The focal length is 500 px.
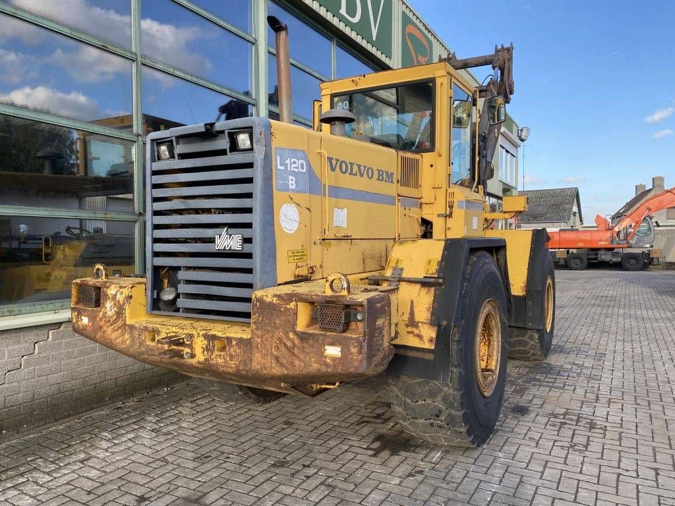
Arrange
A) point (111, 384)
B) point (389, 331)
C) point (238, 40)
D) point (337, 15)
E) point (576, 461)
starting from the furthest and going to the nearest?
point (337, 15) → point (238, 40) → point (111, 384) → point (576, 461) → point (389, 331)

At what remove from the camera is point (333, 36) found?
29.7 ft

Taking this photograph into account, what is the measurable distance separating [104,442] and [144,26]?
14.3 ft

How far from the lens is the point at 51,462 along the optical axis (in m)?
3.59

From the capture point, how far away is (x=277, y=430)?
4105 millimetres

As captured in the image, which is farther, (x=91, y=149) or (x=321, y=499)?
(x=91, y=149)

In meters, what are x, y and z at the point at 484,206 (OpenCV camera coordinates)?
(1.71, -0.54, 5.75)

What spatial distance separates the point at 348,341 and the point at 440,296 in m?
0.88

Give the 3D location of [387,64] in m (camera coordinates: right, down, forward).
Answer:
(1.08, -4.08, 10.76)

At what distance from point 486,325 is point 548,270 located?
7.93ft

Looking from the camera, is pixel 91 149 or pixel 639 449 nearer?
pixel 639 449

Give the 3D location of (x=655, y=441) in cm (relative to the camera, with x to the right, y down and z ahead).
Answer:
(248, 147, 386)

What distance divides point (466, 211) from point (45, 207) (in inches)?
153

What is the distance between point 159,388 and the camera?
531 centimetres

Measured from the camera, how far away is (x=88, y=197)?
493 centimetres

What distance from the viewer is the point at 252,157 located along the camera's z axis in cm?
307

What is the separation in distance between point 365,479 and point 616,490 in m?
1.57

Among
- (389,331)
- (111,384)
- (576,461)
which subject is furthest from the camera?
(111,384)

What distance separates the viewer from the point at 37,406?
4.26 meters

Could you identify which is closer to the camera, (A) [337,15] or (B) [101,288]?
(B) [101,288]

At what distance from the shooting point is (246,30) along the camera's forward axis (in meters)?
7.00

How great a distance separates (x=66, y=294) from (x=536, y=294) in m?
4.88

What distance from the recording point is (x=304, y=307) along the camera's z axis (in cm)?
281
